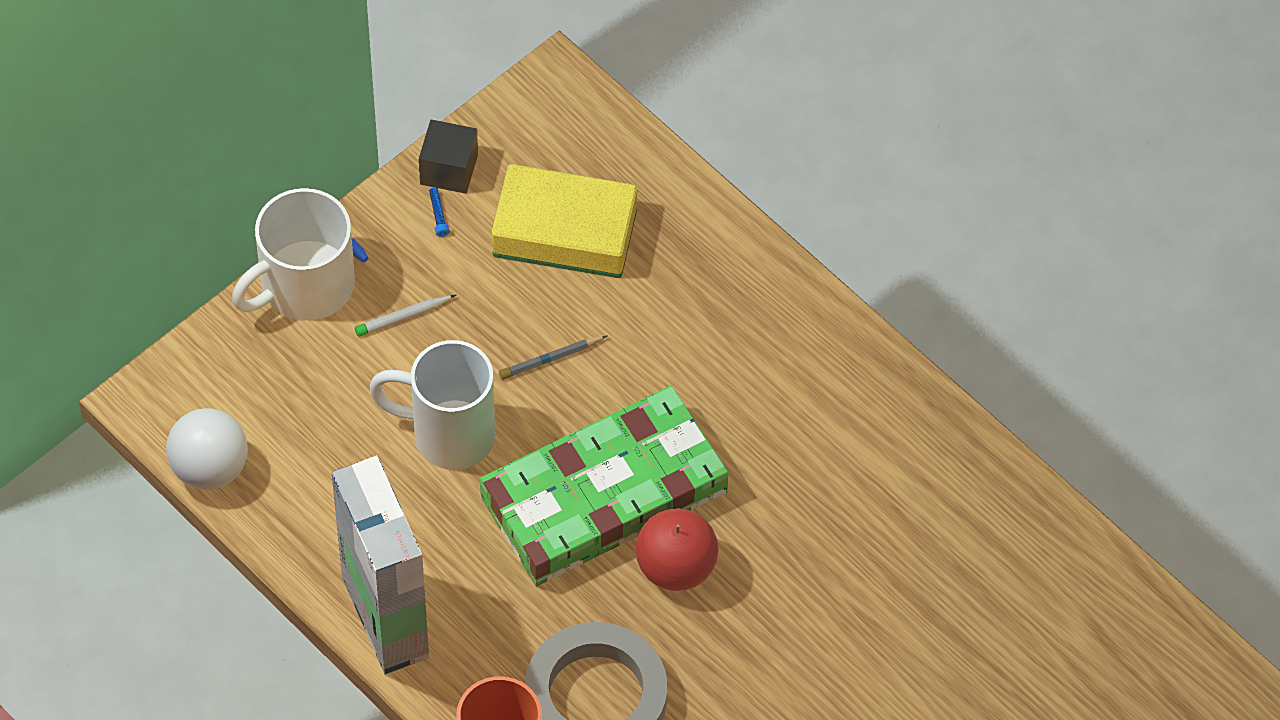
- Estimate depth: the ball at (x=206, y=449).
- 3.84 m.
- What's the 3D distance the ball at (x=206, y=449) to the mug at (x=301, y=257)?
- 0.24 m.
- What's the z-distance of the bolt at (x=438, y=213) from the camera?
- 4.01 m.
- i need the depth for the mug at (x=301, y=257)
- 4.00 m.
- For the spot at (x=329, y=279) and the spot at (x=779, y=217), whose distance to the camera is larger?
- The spot at (x=779, y=217).
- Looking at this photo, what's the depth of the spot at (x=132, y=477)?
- 4.58 m.
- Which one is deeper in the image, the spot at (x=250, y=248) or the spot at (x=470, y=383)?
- The spot at (x=250, y=248).
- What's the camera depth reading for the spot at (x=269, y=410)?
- 3.93 m.
